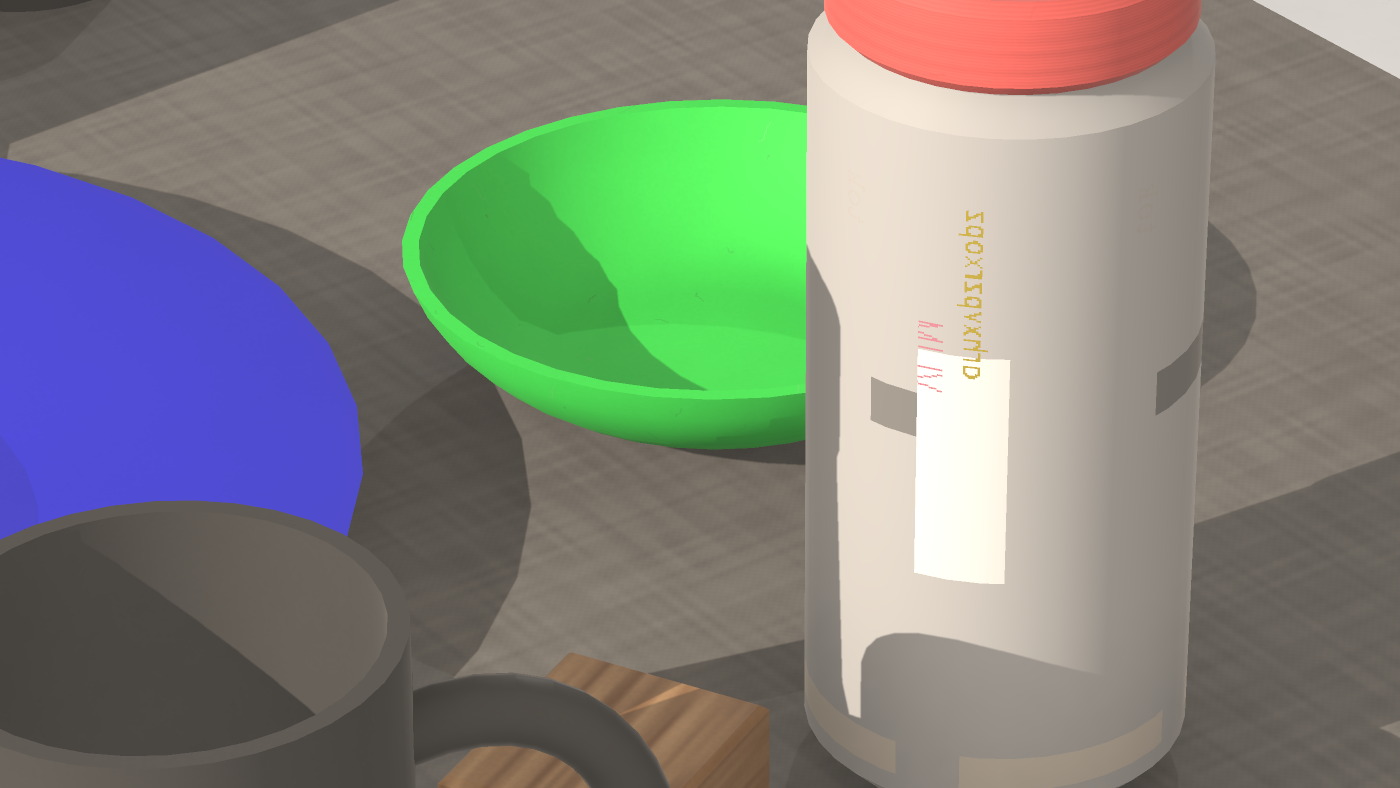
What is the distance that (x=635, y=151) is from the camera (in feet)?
3.295

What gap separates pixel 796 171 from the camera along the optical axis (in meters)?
1.004

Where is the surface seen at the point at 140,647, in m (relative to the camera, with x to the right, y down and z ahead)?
(-0.079, 0.036, 0.757)

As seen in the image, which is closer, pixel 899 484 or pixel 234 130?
pixel 899 484

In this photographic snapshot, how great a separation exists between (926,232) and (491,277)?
7.85 inches

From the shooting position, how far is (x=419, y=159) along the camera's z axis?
1045 millimetres

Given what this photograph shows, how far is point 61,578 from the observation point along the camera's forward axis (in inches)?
29.38

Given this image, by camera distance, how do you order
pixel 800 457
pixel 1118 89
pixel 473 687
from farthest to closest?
pixel 800 457, pixel 1118 89, pixel 473 687

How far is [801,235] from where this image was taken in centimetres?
99.9

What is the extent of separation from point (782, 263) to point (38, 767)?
1.072 feet

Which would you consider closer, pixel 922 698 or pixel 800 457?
pixel 922 698

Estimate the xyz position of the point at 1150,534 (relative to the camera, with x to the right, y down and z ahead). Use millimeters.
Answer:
(69, 22, 826)

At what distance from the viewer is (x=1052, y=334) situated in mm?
798

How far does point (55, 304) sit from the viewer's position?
97.1 cm

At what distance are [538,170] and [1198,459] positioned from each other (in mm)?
139

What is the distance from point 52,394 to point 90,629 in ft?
0.668

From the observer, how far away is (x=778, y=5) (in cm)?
110.3
